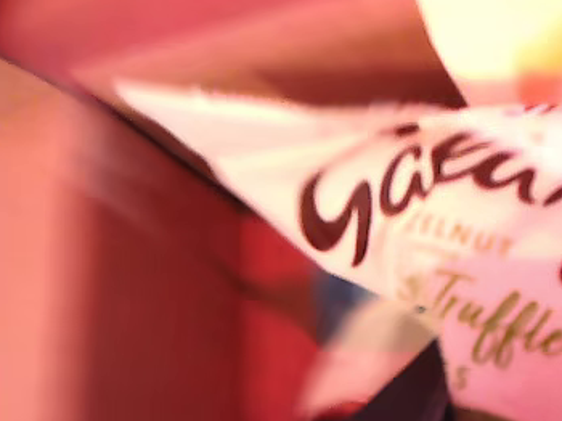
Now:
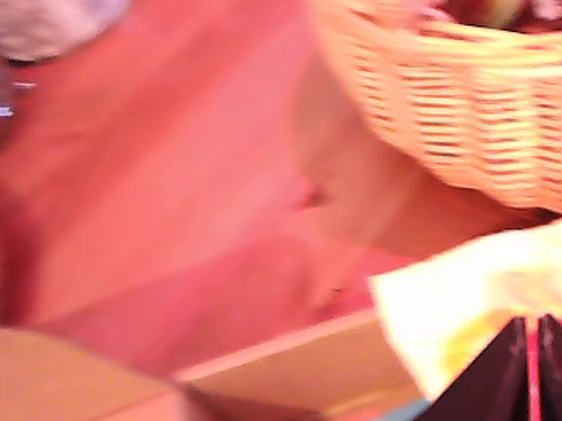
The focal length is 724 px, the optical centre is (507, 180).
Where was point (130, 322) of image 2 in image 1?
[109, 42]
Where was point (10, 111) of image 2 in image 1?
out of view
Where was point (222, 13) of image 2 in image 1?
out of view
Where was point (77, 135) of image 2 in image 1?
out of view
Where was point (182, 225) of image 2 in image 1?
out of view
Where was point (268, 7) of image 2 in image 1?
out of view
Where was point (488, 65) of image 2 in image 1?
out of view
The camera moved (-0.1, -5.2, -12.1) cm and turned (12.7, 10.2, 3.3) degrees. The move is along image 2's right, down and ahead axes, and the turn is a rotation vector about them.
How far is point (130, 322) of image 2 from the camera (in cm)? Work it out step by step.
Same point in image 1: (109, 42)
Lens distortion: small
Without the rotation = (109, 42) rotated by (-12.7, -10.2, -3.3) degrees = (-75, 227)
Disparity in x = -75 - 130 = -205 px
Pixels from centre = -75 - 507 = -582 px
Depth = (focal length * move right - pixels from centre * move ahead) / disparity = (724 * (-0.1) - (-582) * (-12.1)) / (-205) = (-72.4 - 7042.2) / (-205) = -7114.6 / (-205) = 34.7 cm
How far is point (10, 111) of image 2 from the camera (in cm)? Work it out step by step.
Same point in image 1: out of view, so can't triangulate
Depth by eye ~ 42.1 cm
